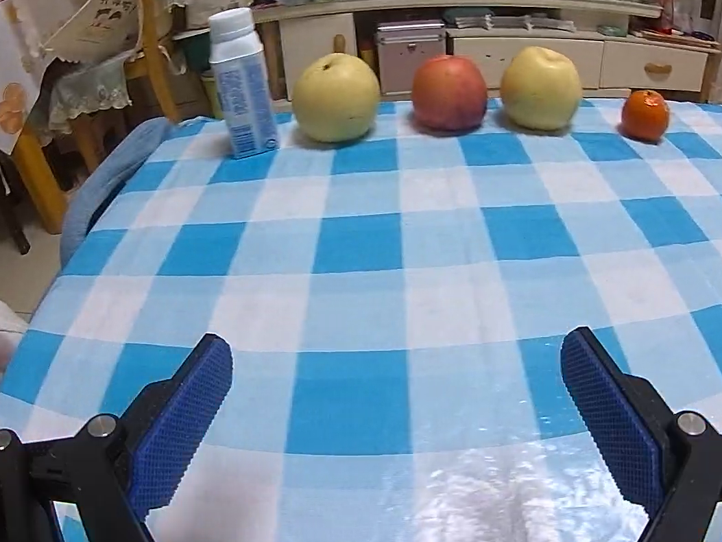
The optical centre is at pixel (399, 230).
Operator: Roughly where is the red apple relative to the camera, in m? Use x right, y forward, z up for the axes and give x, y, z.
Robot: [0.048, 0.356, 0.118]
